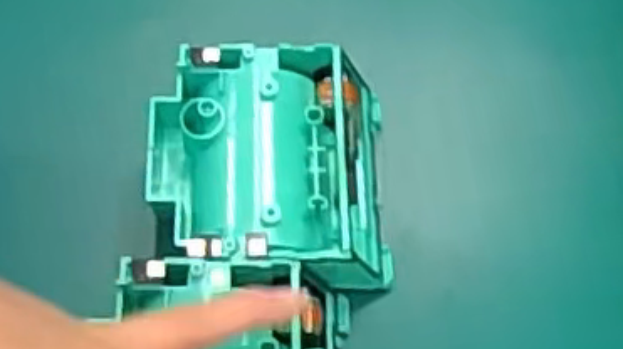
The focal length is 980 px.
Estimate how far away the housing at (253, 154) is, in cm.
32.9
